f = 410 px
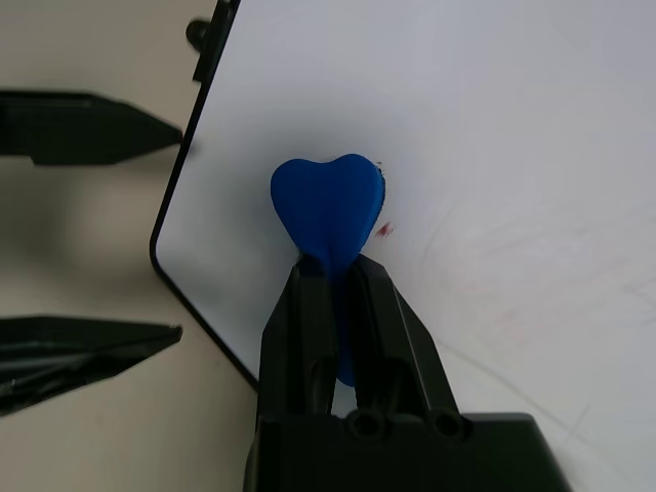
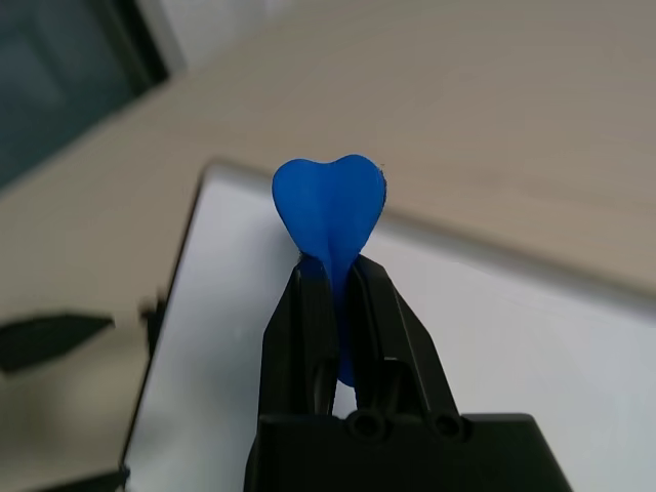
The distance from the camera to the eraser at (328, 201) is 11.9 cm.
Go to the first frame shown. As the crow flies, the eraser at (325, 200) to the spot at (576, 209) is 7.7 cm.
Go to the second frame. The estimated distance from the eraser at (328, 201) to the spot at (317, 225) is 0.8 cm.
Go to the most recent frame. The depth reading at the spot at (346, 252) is 11.6 cm.
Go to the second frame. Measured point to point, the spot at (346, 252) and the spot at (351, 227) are 0.8 cm apart.
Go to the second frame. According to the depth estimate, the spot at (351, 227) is 11.7 cm from the camera.
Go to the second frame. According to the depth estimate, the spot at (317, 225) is 11.8 cm from the camera.
